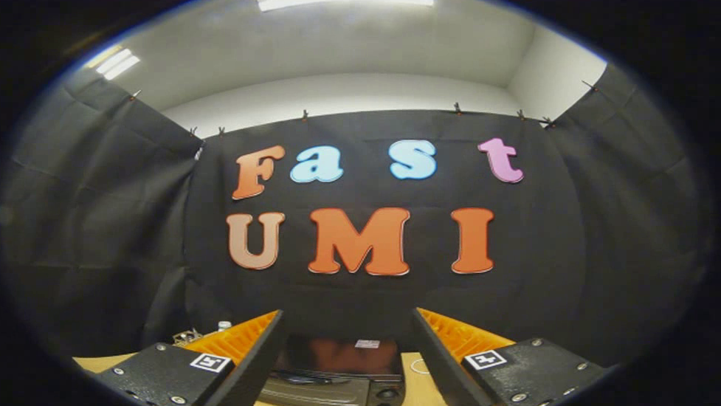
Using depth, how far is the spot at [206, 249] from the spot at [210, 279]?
approx. 6.9 inches
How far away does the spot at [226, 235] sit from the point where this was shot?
approx. 40.1 inches
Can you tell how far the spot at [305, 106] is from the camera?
approx. 83.2 inches
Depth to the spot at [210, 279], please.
approx. 37.7 inches
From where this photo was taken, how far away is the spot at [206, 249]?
approx. 39.4 inches
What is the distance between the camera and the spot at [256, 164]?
approx. 42.4 inches
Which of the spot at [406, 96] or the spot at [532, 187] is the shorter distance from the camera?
the spot at [532, 187]
